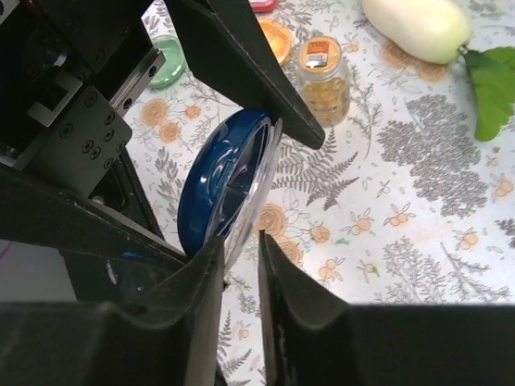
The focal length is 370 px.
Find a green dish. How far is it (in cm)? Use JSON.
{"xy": [174, 66], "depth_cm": 47.4}
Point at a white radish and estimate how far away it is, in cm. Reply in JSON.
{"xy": [411, 11], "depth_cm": 35.5}
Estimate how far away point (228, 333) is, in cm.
37.0
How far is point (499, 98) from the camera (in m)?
0.320
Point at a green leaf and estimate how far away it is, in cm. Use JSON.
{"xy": [504, 73], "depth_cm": 33.0}
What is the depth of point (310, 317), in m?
0.070
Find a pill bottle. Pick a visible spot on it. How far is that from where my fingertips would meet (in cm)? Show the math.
Where the fingertips would meet: at (240, 242), depth ~ 14.9 cm
Pill bottle: at (322, 70), depth ~ 31.9 cm
Forward = object depth - fingertip depth = 31.9 - 14.9 = 17.0 cm
Right of the fingertips ~ 7.1 cm
Down from the fingertips ~ -12.9 cm
Total distance = sqrt(forward**2 + right**2 + down**2) = sqrt(17.0**2 + 7.1**2 + (-12.9)**2) = 22.5 cm
